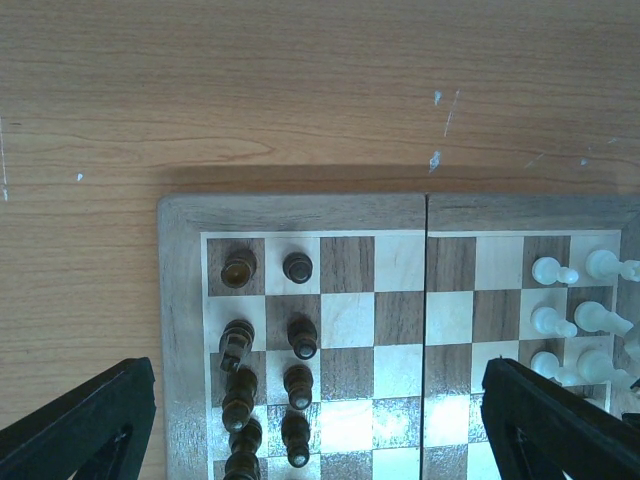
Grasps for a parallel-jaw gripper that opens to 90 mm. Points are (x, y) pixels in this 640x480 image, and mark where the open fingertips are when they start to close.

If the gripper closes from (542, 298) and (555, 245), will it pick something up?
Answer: Yes

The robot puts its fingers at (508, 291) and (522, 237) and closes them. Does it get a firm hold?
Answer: No

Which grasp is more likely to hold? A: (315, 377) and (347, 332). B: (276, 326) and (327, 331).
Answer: B

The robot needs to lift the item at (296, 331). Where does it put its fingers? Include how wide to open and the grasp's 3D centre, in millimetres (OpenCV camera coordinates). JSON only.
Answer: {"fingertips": [[284, 357], [317, 311]], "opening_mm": 30, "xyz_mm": [-8, 49, 206]}

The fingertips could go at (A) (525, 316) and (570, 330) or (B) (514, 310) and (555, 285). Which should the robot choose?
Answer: A

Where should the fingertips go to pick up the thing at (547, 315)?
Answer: [[528, 302], [570, 342]]

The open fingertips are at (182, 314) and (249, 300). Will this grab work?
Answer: No

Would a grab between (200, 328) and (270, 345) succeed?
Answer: Yes

